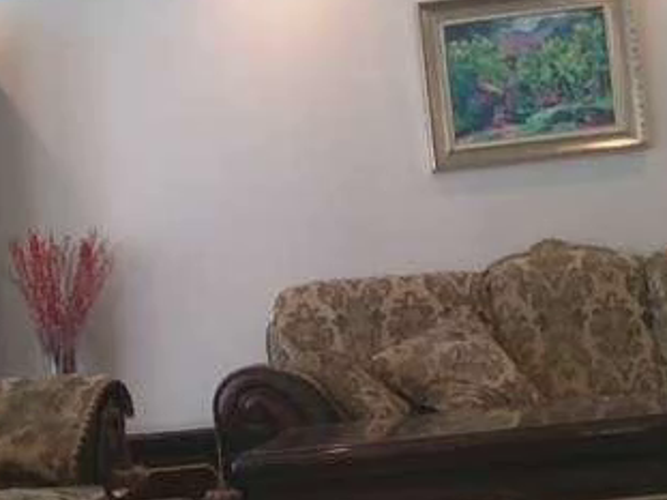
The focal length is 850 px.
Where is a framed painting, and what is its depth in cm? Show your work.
Position in the image: (532, 71)
Endpoints: (426, 88), (637, 61)
Apparent size = √((637 − 426)² + (88 − 61)²) = 213 px
Actual size ≈ 78.4 cm
Distance = focal length × actual size ÷ apparent size = 850 × 78.4 ÷ 213 = 312.9 cm
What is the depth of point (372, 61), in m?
3.243
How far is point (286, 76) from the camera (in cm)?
327.0
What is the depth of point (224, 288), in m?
3.258
